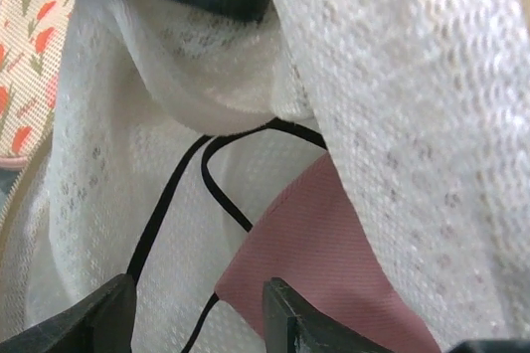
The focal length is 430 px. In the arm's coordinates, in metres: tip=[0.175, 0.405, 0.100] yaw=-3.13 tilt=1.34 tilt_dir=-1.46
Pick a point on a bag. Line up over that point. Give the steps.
Bag: pixel (456, 91)
Going straight down, the gripper lands at: (269, 341)
Error right in the picture ≈ 0.072 m
Error up in the picture ≈ -0.008 m, ignoring height (the point only appears above the landing spot because of the viewpoint)
Picture right, in the arm's axes = (cos(yaw), sin(yaw)) = (cos(-3.13), sin(-3.13)) = (-1.000, -0.012)
Picture up, in the arm's axes = (-sin(yaw), cos(yaw)) = (0.012, -1.000)
Move = error right × picture right + error up × picture up = 0.072 × (-1.000, -0.012) + (-0.008) × (0.012, -1.000) = (-0.072, 0.007) m
Target = tip + move = (0.175, 0.405) + (-0.072, 0.007) = (0.103, 0.412) m
Length of the move = √((-0.072)² + 0.007²) = 0.072 m
Lined up to begin with (within 0.02 m)? 0.072 ≥ 0.02, so no
